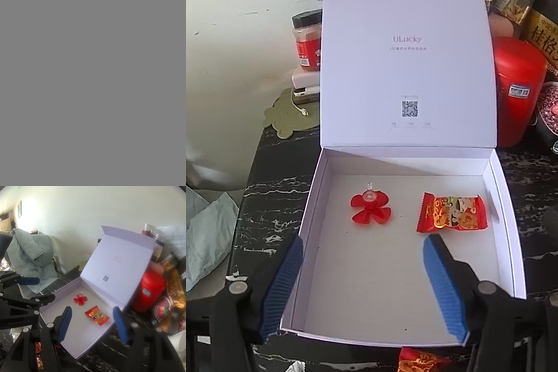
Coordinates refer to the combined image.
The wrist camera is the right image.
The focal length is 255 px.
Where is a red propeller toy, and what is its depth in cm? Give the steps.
Pixel: (371, 209)
Opposite edges: (353, 208), (387, 203)
Apparent size = sqrt((387 - 353)^2 + (208 - 203)^2) = 34 px
Actual size: about 4.3 cm
Distance from the camera = focal length * actual size / apparent size = 255 * 4.3 / 34 = 32.2 cm
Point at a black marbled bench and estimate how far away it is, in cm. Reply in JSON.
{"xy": [266, 209], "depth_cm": 34.0}
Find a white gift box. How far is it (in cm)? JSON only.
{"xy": [510, 236], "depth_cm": 23.2}
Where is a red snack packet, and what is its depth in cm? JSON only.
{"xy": [451, 213], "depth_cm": 28.0}
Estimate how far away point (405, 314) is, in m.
0.23
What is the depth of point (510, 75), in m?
0.27
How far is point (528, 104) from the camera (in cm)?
29.2
